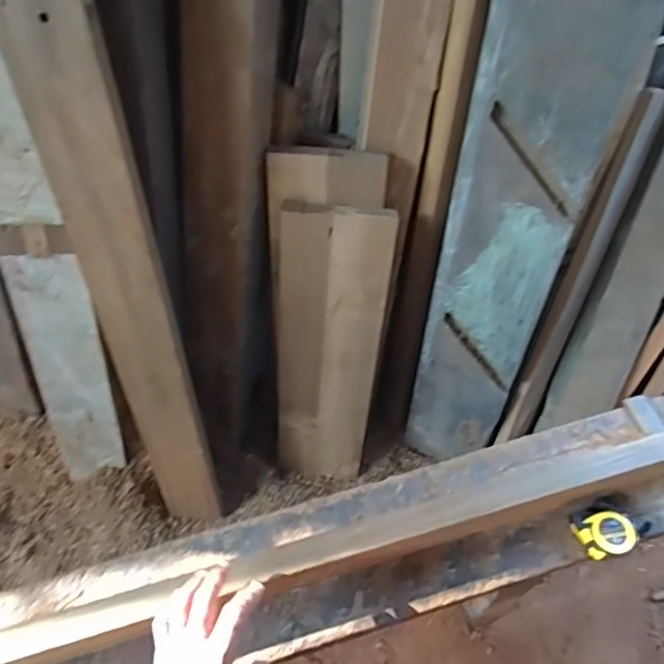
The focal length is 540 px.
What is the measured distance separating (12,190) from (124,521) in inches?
28.08

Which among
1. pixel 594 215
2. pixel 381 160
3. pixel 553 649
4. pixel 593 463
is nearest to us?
pixel 593 463

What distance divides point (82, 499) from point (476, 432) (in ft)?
2.866

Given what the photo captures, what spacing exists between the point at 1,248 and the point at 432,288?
2.353 feet

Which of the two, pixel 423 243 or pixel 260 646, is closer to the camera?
pixel 260 646

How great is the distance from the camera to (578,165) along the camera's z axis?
2.587ft

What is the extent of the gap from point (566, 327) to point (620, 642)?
69.1cm

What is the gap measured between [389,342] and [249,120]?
0.534 meters

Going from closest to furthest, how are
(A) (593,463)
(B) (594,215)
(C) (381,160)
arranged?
(A) (593,463), (C) (381,160), (B) (594,215)

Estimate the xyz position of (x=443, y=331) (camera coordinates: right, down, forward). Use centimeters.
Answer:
(21.8, -0.1, 106.6)

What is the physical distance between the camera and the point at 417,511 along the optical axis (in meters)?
0.674

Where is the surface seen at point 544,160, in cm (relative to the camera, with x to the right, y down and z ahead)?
(31.2, -25.1, 79.7)

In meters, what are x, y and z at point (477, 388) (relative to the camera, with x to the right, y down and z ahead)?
(0.311, 0.121, 1.165)

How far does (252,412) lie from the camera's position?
1.240 m

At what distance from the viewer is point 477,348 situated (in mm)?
1074

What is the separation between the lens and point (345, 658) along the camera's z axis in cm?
118.3

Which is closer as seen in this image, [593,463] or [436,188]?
[593,463]

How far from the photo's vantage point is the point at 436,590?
2.400ft

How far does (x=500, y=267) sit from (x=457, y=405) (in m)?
0.392

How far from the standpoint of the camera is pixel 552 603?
1209 millimetres

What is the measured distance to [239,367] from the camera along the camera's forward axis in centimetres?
107.5

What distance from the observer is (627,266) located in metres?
0.999
